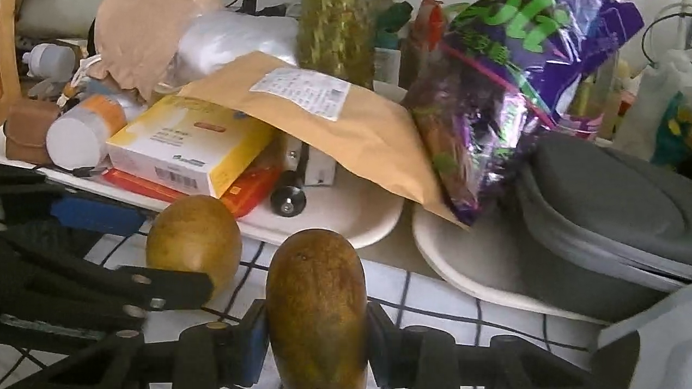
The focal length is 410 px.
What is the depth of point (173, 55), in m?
0.34
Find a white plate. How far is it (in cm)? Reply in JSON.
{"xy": [359, 210], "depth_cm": 28.2}
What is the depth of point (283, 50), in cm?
34.6
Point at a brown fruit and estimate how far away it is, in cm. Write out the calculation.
Location: (317, 298)
Edges: (268, 326), (366, 324)
Apparent size = sqrt((366 - 268)**2 + (326 - 324)**2) = 98 px
Real size ~ 2.9 cm
Depth = focal length * real size / apparent size = 410 * 2.9 / 98 = 12.1 cm
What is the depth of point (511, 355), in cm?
7.7
